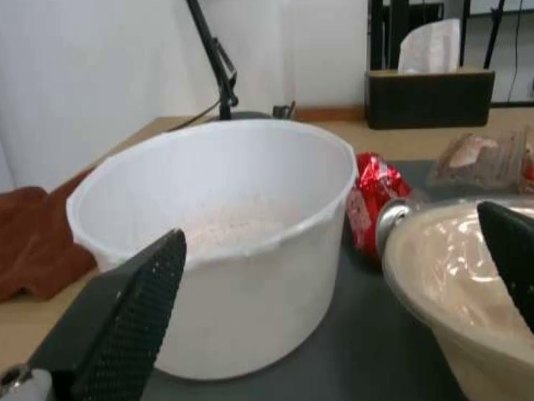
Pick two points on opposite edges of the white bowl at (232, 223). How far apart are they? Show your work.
True size ≈ 21.9 cm
Edges: (173, 132), (306, 338)
Apparent size = sqrt((306 - 173)^2 + (338 - 132)^2) = 245 px
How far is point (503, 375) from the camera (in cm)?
18.2
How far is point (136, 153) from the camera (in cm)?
34.2
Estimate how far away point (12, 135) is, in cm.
88.6
